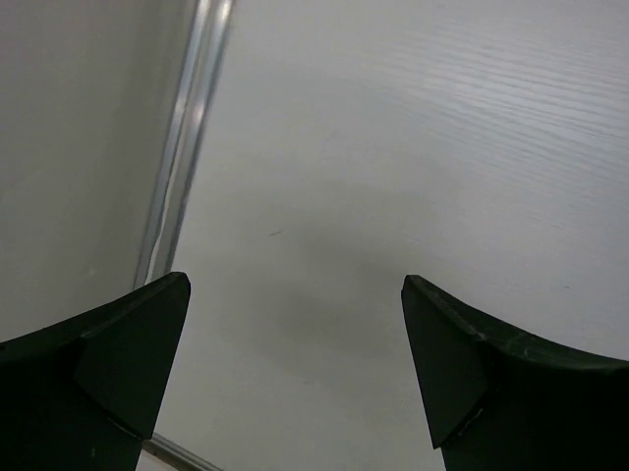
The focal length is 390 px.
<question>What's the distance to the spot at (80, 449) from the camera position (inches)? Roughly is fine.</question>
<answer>Its depth is about 3 inches.</answer>
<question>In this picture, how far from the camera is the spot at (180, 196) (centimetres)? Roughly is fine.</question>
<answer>Around 35 centimetres.</answer>
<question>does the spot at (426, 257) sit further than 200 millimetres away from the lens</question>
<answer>Yes.</answer>
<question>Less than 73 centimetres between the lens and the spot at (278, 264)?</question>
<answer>Yes.</answer>
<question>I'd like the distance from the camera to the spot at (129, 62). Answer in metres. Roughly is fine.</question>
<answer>Depth: 0.30 metres.</answer>
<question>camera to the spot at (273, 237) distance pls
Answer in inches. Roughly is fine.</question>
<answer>About 13 inches from the camera.</answer>
